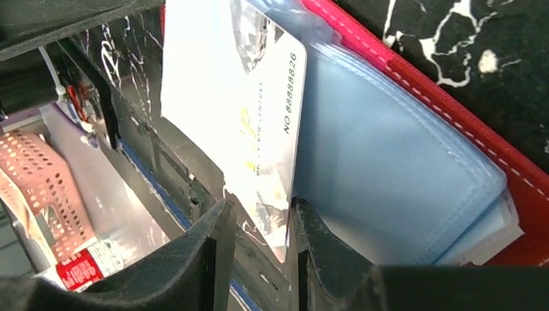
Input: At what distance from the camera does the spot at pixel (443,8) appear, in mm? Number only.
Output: 89
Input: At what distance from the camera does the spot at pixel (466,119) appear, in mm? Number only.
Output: 93
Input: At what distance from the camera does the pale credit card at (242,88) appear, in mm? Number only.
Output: 142
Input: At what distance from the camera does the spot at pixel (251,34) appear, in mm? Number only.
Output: 127
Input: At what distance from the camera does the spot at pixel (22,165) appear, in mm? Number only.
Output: 677
